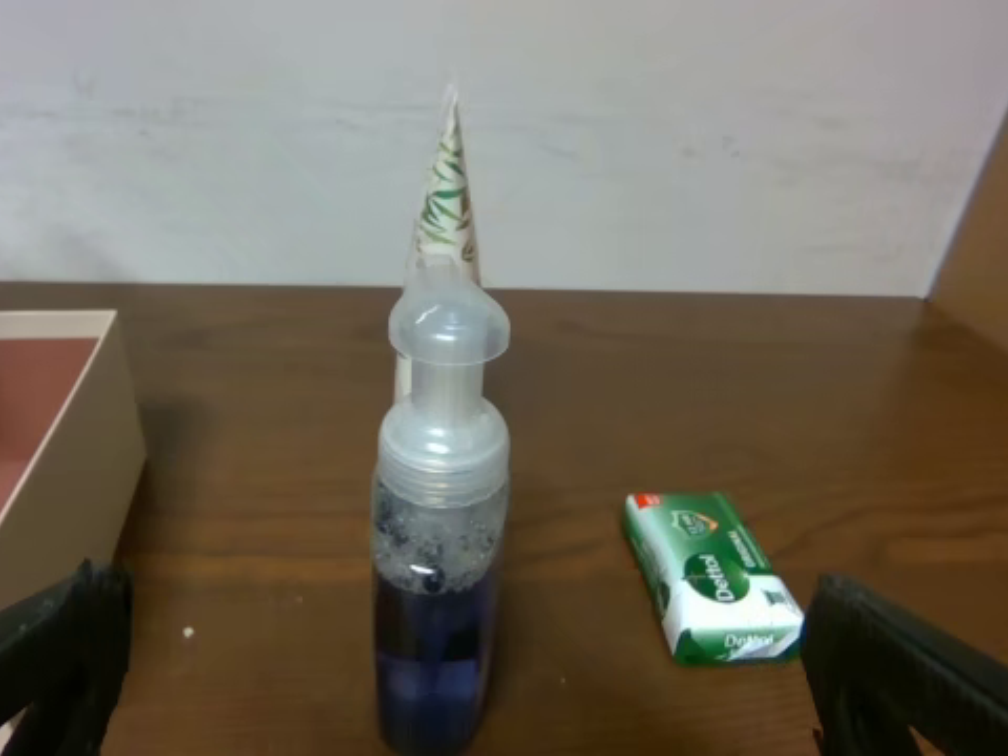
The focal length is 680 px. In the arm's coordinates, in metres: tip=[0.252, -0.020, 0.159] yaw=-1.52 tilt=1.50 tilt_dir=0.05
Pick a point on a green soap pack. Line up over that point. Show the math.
Green soap pack: at (729, 612)
Going straight down, the gripper lands: below the image
Offset right in the image ≈ 0.112 m
Offset up in the image ≈ 0.134 m
Image right, in the arm's axes = (cos(yaw), sin(yaw)) = (cos(-1.52), sin(-1.52)) = (0.051, -0.999)
Image up, in the arm's axes = (-sin(yaw), cos(yaw)) = (0.999, 0.051)
Move = offset right × image right + offset up × image up = 0.112 × (0.051, -0.999) + 0.134 × (0.999, 0.051) = (0.140, -0.105) m
New position = tip + move = (0.252, -0.020) + (0.140, -0.105) = (0.392, -0.125) m
Length of the move = √(0.140² + (-0.105)²) = 0.175 m
Lined up to begin with (within 0.02 m)? 0.175 ≥ 0.02, so no
